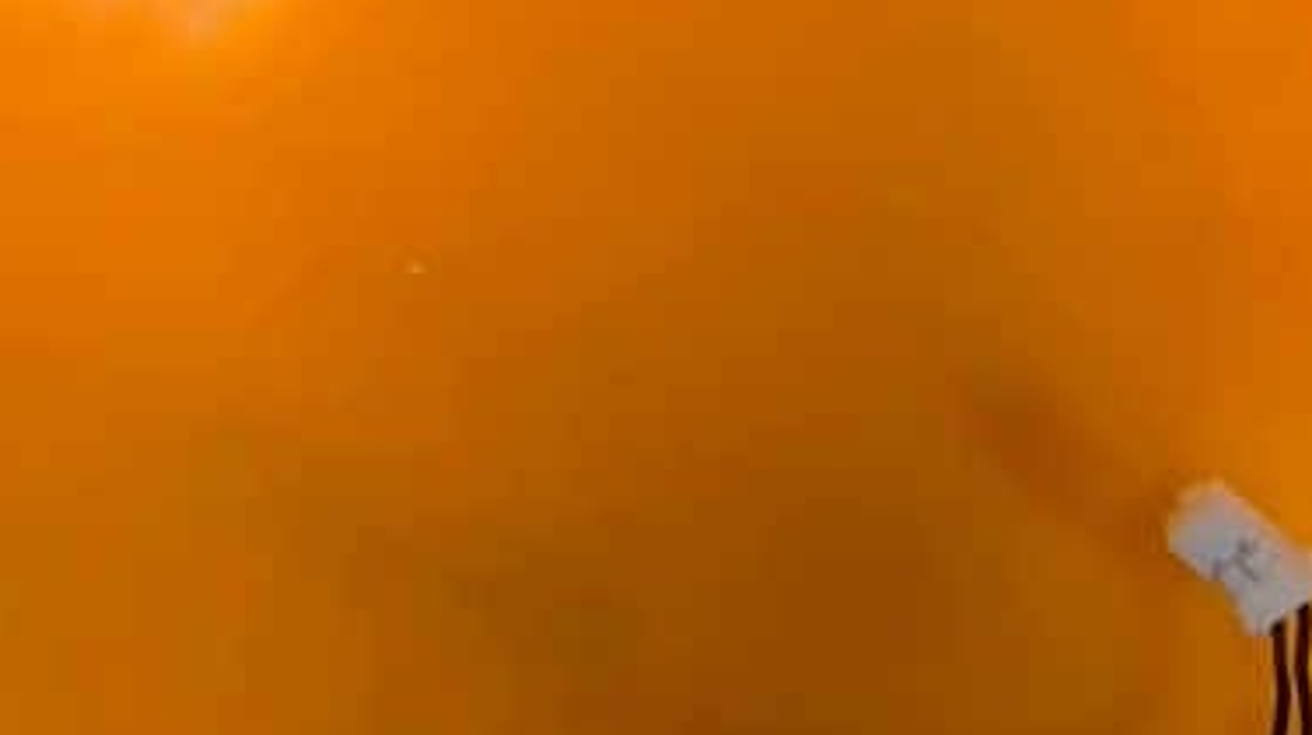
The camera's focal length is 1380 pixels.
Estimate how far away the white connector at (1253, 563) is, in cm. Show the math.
Physical span: about 1.0 cm
Endpoints: (1189, 495), (1300, 612)
Span in pixels = sqrt((1300 - 1189)^2 + (612 - 495)^2) = 161 px
Depth = focal length * physical span / span in pixels = 1380 * 1.0 / 161 = 8.6 cm
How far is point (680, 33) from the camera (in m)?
0.09
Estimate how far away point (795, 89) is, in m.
0.09
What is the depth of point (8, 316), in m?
0.09
